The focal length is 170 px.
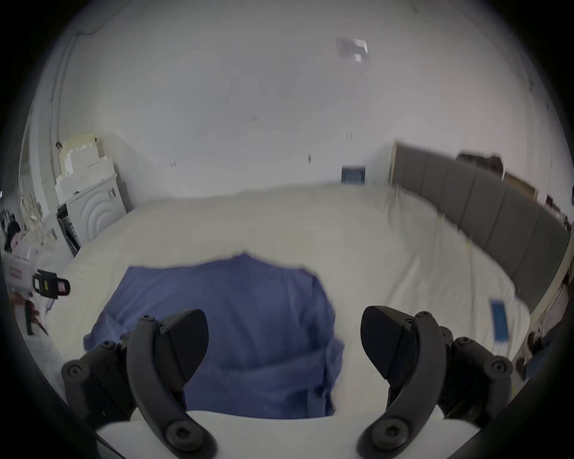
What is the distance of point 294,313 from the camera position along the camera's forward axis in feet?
1.068

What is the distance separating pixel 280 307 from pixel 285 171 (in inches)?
36.48

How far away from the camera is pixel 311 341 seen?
0.272 m

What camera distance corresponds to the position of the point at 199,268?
438 millimetres

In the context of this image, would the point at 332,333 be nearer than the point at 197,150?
Yes

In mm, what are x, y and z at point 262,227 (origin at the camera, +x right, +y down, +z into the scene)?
(-91, -9, 623)

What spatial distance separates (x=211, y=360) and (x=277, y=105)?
1190mm

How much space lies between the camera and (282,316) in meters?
0.321

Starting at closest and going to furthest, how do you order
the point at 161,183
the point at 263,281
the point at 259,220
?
the point at 263,281 → the point at 259,220 → the point at 161,183

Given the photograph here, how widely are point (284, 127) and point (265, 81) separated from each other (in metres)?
0.340

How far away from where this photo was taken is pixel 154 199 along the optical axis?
1149 millimetres

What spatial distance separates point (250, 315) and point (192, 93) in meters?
1.300

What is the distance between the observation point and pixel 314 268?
1.425 ft

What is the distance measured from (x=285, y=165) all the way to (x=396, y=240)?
2.702 ft

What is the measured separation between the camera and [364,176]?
43.17 inches

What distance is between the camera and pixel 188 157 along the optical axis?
3.302 feet

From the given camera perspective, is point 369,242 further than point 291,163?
No

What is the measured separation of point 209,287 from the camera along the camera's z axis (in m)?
0.382

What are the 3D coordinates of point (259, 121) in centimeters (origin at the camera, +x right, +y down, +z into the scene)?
(-17.6, -67.9, 91.3)

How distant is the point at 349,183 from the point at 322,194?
0.849 feet

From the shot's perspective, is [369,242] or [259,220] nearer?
[369,242]

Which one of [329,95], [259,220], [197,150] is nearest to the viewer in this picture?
[259,220]

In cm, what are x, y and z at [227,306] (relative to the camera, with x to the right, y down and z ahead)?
(-13.4, 17.1, 34.1)
